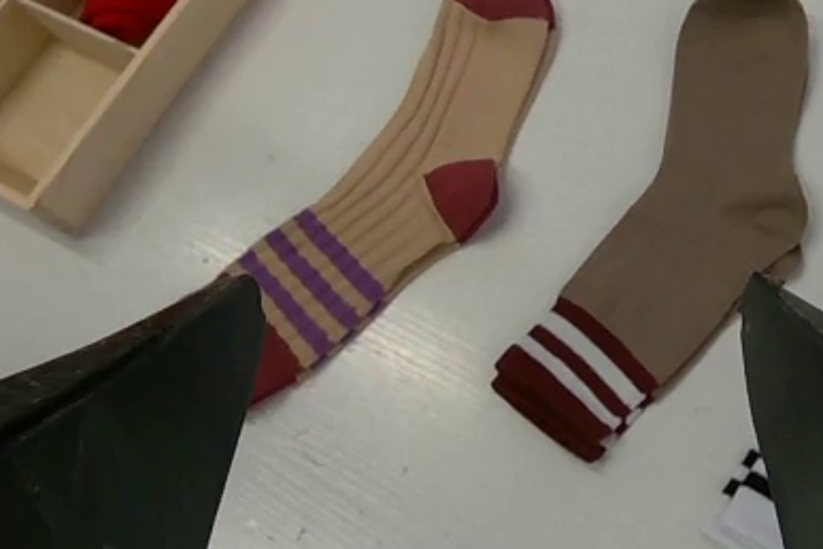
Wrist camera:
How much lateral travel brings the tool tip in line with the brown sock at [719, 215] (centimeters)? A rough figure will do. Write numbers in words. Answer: Twelve centimetres to the right
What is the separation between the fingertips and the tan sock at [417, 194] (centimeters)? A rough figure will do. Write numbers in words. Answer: Thirty-six centimetres
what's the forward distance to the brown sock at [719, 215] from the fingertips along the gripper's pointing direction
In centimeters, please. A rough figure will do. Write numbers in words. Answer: Twenty-two centimetres
